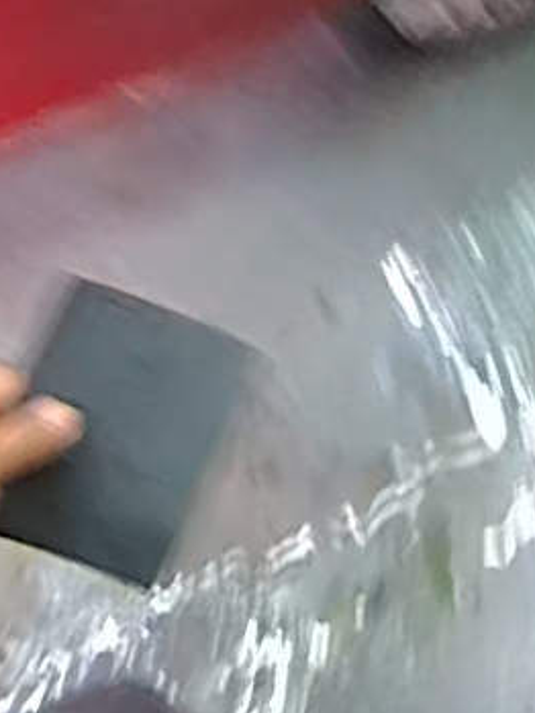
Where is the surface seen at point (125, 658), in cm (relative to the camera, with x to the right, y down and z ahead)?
(-17.6, 36.7, 147.7)

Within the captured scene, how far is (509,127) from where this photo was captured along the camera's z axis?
1693mm

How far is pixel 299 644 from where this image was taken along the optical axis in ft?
4.897

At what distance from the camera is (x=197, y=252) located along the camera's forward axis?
163.5 cm

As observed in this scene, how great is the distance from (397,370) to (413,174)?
1.098 feet

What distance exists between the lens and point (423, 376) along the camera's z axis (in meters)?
1.555

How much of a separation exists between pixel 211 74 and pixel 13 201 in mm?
332

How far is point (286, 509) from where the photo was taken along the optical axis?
5.100 ft

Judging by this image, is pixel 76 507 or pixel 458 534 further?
pixel 458 534

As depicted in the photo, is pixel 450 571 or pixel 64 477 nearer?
pixel 64 477

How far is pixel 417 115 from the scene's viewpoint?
1672 millimetres

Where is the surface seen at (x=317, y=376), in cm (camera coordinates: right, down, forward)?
(6.8, 2.5, 158.7)

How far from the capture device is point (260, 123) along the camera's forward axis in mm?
1554

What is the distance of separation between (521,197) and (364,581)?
2.022 feet

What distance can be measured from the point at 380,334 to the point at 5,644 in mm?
624

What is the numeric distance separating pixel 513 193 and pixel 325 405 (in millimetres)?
451

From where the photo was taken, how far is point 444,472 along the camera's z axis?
4.993 ft

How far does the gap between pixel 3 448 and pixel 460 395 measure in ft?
3.500

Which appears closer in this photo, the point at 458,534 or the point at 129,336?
the point at 129,336

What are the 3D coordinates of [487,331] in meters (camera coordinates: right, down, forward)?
(0.298, -0.036, 1.566)

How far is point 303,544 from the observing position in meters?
1.540
